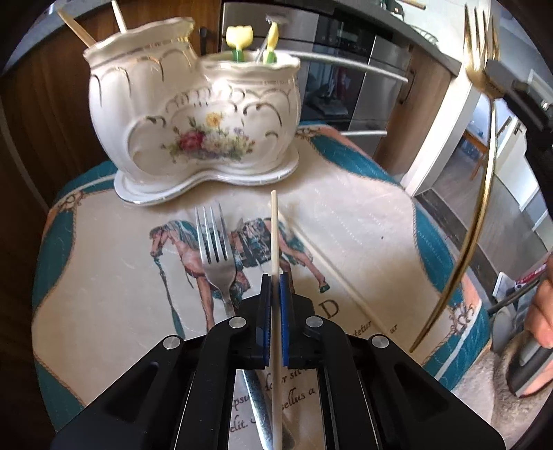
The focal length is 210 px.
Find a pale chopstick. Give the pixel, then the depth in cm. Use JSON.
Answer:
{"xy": [275, 239], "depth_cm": 14.6}

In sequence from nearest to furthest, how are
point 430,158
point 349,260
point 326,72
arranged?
1. point 349,260
2. point 326,72
3. point 430,158

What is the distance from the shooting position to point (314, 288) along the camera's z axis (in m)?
0.148

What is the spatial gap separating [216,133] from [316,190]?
11.4 cm

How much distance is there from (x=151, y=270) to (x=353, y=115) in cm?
64.4

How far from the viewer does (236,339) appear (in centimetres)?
7.1

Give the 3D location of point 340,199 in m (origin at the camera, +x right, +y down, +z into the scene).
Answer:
(0.064, -0.029, 0.205)

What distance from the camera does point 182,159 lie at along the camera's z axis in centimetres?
14.8

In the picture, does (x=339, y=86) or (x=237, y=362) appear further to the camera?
(x=339, y=86)

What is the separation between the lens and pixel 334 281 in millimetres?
152

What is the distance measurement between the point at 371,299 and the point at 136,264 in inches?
7.31

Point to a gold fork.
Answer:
[488, 172]

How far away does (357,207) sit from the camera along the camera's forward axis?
202mm

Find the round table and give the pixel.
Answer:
(86,277)

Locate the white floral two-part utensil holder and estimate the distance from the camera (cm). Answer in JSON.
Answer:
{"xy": [194, 114], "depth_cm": 12.2}

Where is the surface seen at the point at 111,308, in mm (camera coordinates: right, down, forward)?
(-124, 60, 115)

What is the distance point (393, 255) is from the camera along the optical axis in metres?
0.169

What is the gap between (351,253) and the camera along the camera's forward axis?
16.8 centimetres

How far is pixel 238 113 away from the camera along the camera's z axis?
4.98 inches

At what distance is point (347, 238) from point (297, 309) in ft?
0.347

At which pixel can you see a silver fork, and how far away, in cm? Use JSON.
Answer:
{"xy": [219, 272], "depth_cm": 14.7}

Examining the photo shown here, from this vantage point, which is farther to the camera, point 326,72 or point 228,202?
point 326,72
